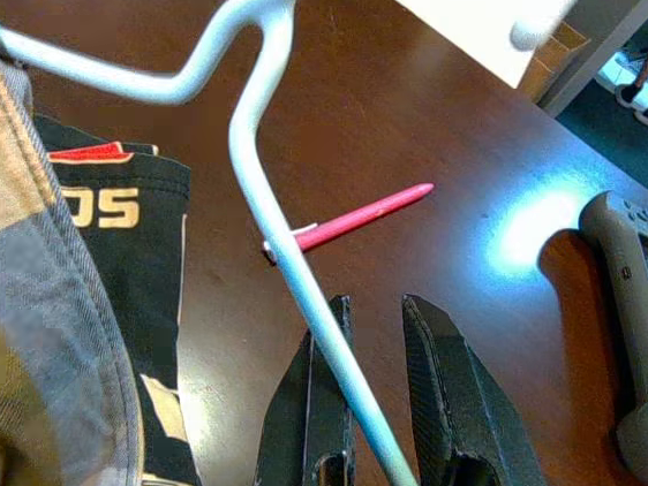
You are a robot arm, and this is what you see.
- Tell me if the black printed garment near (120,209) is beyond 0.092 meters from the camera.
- yep
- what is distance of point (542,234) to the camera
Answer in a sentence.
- That's 0.360 meters.
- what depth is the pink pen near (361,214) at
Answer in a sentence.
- It's 0.287 meters away.
